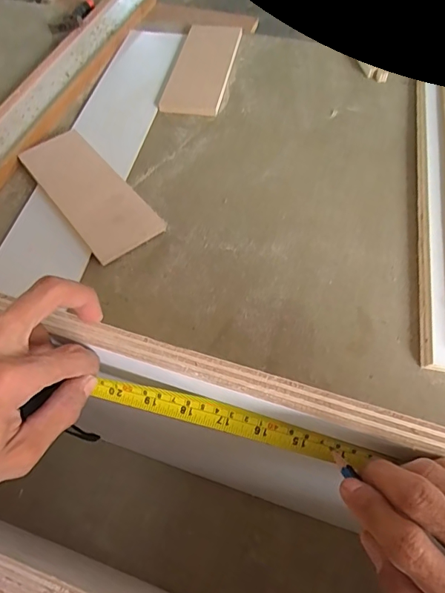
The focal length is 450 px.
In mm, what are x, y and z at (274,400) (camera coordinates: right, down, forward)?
(31, 63, 268)

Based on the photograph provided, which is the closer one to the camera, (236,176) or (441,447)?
(441,447)

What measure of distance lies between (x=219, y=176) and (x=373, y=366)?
43.8 centimetres

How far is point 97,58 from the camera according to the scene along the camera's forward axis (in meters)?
1.001

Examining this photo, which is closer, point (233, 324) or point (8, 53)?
point (233, 324)

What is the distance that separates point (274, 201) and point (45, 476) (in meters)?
0.554

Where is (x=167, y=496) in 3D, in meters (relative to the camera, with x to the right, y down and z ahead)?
(-0.065, 0.240, 0.536)

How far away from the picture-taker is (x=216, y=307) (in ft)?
2.240

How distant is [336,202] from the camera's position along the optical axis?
0.782 meters

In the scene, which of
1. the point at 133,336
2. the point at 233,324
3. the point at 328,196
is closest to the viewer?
the point at 133,336

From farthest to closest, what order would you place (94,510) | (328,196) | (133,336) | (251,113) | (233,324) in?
(251,113) → (328,196) → (233,324) → (94,510) → (133,336)

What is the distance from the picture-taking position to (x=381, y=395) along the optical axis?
59.5cm

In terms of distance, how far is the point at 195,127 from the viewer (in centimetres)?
89.8

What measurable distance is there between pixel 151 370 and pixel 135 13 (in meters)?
1.108

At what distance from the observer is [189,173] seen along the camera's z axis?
83.8cm

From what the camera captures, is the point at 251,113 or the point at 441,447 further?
the point at 251,113

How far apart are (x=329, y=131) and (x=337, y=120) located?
0.119ft

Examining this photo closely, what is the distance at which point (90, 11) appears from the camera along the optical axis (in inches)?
42.22

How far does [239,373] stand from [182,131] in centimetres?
72.9

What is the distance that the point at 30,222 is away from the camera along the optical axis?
29.48 inches

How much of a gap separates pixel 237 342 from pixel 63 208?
0.381 metres

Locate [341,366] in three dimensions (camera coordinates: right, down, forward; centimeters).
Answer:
(16.6, 9.8, 62.3)

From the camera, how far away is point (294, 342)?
64.9 centimetres
